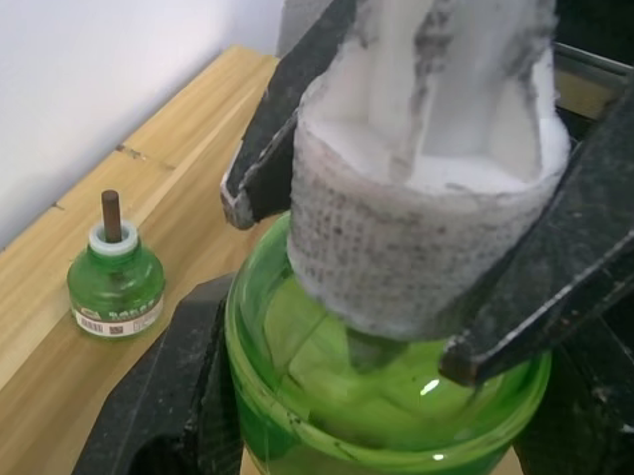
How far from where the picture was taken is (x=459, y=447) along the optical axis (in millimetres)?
62

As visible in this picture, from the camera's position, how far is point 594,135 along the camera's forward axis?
5.8 centimetres

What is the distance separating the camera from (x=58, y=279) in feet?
0.938

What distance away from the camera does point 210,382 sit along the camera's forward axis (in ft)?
0.210

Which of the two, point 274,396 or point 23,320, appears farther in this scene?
point 23,320

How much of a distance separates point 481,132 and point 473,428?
3.5cm

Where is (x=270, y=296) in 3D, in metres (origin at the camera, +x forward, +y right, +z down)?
(0.066, -0.006, 0.007)

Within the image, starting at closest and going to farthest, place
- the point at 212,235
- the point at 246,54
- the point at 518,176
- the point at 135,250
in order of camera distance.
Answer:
the point at 518,176
the point at 135,250
the point at 212,235
the point at 246,54

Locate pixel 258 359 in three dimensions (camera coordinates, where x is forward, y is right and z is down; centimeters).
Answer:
(6.5, -0.7, 1.5)

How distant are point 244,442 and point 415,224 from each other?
0.042 metres

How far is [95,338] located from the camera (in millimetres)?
262

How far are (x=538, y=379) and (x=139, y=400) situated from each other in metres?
0.050

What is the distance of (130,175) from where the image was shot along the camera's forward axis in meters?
0.356

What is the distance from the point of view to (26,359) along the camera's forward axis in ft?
0.822

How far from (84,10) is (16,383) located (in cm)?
21.4

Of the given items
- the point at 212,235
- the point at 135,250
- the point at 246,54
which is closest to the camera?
the point at 135,250

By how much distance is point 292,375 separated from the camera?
6.2 centimetres

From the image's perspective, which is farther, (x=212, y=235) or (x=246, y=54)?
(x=246, y=54)

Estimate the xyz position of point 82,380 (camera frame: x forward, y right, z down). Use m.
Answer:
(0.247, -0.111, 0.067)

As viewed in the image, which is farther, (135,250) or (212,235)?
(212,235)

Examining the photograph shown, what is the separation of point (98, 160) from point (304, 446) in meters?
0.356

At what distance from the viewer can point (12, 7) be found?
0.263 m
